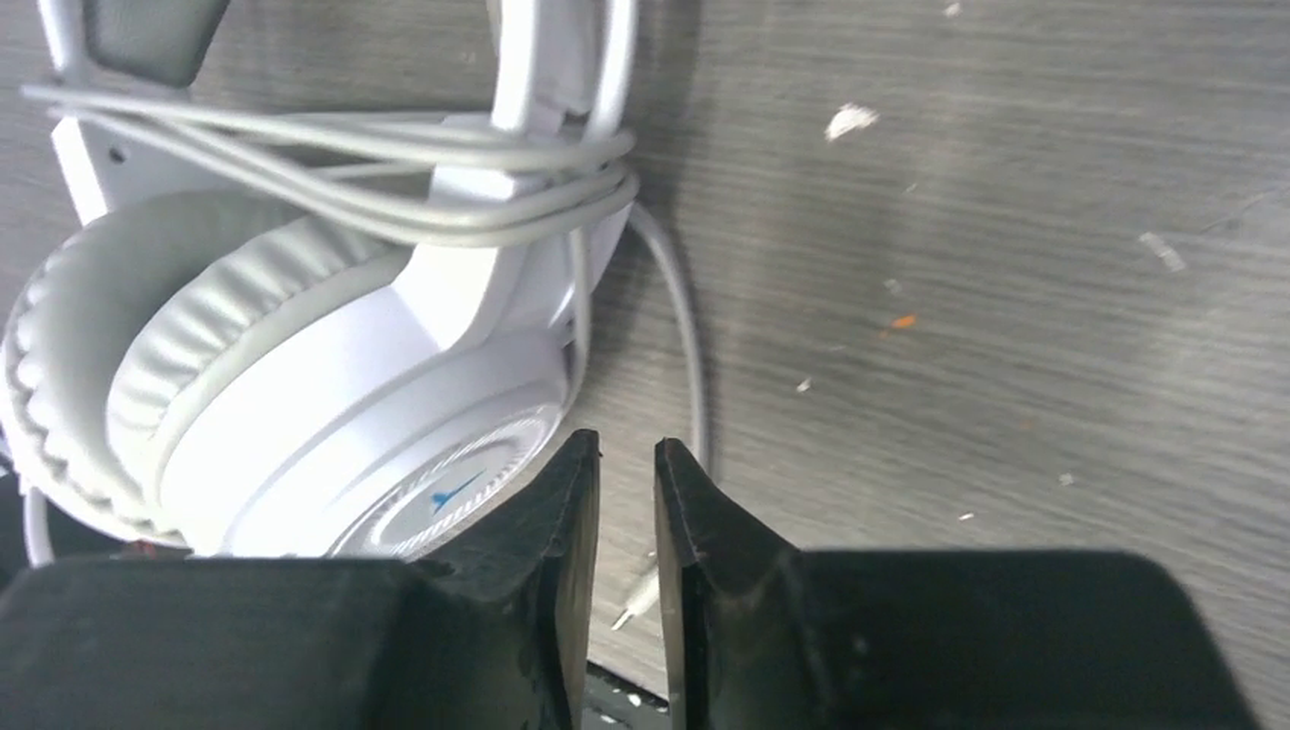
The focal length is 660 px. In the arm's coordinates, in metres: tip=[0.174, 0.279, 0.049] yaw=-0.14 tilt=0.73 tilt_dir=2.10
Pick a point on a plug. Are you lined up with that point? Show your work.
Plug: pixel (639, 601)
Spot straight below the gripper: (692, 400)
Offset right in the image ≈ -0.020 m
Offset up in the image ≈ -0.076 m
Image right, in the arm's axes = (cos(yaw), sin(yaw)) = (cos(-0.14), sin(-0.14)) = (0.990, -0.140)
Image up, in the arm's axes = (-sin(yaw), cos(yaw)) = (0.140, 0.990)
Move = offset right * image right + offset up * image up = -0.020 * (0.990, -0.140) + (-0.076) * (0.140, 0.990) = (-0.030, -0.072) m
Target = tip + move = (0.174, 0.279) + (-0.030, -0.072) = (0.144, 0.207) m
Length of the move = sqrt((-0.030)^2 + (-0.072)^2) = 0.078 m
Lined up (within 0.02 m)? 0.078 >= 0.02, so no
